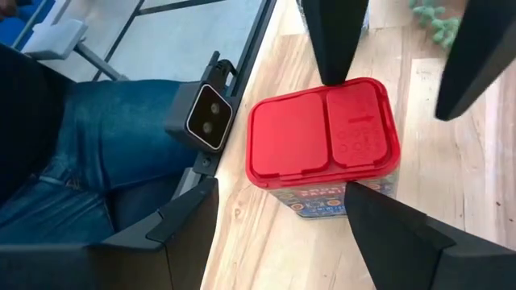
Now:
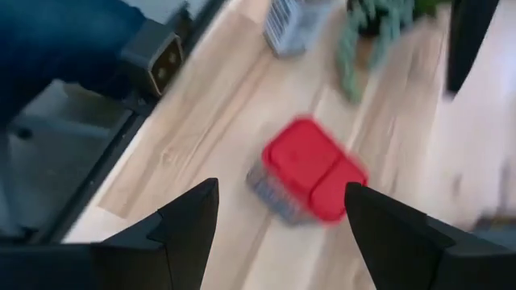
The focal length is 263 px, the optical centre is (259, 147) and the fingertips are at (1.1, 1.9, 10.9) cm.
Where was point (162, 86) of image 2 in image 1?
[216, 140]
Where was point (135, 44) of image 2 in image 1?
[171, 111]
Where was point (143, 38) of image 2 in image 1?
[177, 101]
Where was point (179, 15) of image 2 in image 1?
[210, 66]
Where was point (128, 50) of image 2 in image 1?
[167, 119]
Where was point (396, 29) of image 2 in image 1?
out of view
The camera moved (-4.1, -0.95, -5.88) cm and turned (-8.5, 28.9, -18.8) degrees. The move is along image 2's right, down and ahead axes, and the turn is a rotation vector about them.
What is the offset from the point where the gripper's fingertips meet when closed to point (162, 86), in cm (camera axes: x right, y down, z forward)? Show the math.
In image 1: (216, 140)
Lens distortion: small
With the camera's turn undone = (216, 140) rotated by (8.5, -28.9, 18.8) degrees = (66, 50)
Parallax in x = 66 - 162 = -96 px
Pixels from centre = 66 - 259 = -193 px
Depth = (focal length × move right - pixels from centre × move ahead) / parallax = (263 × (-4.1) - (-193) × (-5.88)) / (-96) = (-1078.3 - 1134.84) / (-96) = -2213.14 / (-96) = 23.1 cm
Right of the camera = (x - centre x) × depth / focal length = (162 - 259) × 23.1 / 263 = -8.5 cm
Down from the camera = (y - centre y) × depth / focal length = (86 - 147) × 23.1 / 263 = -5.4 cm
From the fingertips = (right, down, depth) - fingertips = (-8.5, -5.4, 23.1) - (1.1, 1.9, 10.9) = (-9.6, -7.3, 12.2) cm
Between the fingers? no
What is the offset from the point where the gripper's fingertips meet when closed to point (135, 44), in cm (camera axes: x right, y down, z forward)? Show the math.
In image 1: (171, 111)
Lens distortion: small
With the camera's turn undone = (171, 111) rotated by (8.5, -28.9, 18.8) degrees = (1, -20)
Parallax in x = 1 - 135 = -134 px
Pixels from centre = 1 - 259 = -258 px
Depth = (focal length × move right - pixels from centre × move ahead) / parallax = (263 × (-4.1) - (-258) × (-5.88)) / (-134) = (-1078.3 - 1517.04) / (-134) = -2595.34 / (-134) = 19.4 cm
Right of the camera ≈ -9.3 cm
Down from the camera ≈ -7.7 cm
From the fingertips = (right, down, depth) - fingertips = (-9.3, -7.7, 19.4) - (1.1, 1.9, 10.9) = (-10.4, -9.6, 8.5) cm
Between the fingers? no
